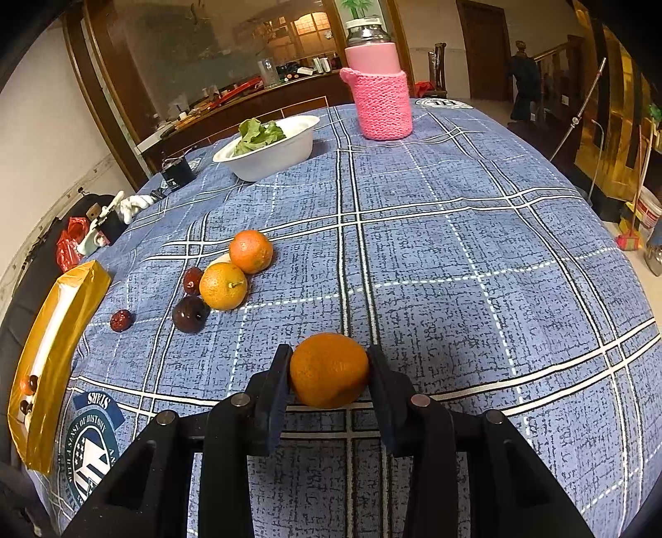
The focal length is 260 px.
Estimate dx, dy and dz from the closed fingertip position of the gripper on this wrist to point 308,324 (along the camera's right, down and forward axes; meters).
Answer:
(-0.012, -0.013, 0.021)

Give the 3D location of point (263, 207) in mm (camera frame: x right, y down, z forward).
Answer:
(-67, -81, 251)

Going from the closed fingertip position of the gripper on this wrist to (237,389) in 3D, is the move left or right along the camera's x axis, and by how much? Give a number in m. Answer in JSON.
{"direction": "left", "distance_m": 0.053}

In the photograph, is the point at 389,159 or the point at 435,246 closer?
the point at 435,246

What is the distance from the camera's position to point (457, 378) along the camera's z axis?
10.6 centimetres

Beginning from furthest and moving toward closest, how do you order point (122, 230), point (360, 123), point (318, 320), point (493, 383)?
point (122, 230) → point (360, 123) → point (318, 320) → point (493, 383)

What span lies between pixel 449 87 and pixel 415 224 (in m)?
4.678

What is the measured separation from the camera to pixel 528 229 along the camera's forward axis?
0.148m

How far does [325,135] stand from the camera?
37.1 centimetres

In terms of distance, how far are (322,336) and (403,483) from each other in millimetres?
78

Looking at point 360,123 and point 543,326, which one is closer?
point 543,326

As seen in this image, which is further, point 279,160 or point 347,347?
point 279,160

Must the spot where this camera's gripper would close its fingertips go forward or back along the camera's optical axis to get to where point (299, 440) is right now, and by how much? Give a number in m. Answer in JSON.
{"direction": "back", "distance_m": 0.023}

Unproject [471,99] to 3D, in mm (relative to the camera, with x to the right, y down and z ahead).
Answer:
(2417, -3124, 2898)

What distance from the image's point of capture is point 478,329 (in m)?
0.118

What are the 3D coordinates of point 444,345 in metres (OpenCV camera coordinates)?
(0.061, 0.031, 0.120)

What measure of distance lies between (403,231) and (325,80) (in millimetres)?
1047

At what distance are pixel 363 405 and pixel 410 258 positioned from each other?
0.100m

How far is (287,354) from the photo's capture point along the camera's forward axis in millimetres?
108

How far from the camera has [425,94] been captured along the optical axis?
1.631 metres

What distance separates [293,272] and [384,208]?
0.095 meters

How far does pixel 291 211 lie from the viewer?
0.239m

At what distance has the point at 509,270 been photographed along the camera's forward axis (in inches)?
5.25

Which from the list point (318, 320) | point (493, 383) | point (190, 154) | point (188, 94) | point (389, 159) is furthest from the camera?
point (188, 94)

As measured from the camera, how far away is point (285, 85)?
83.4cm

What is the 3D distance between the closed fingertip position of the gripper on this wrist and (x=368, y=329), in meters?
0.026

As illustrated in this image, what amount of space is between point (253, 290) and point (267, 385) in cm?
10.6
